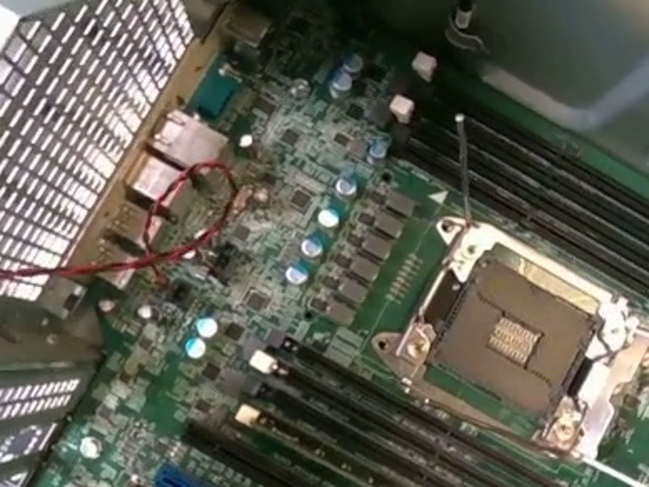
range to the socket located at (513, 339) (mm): 268
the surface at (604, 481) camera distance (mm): 260
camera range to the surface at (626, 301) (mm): 270
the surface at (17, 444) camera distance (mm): 223
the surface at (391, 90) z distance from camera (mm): 281
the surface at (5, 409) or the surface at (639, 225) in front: surface at (5, 409)
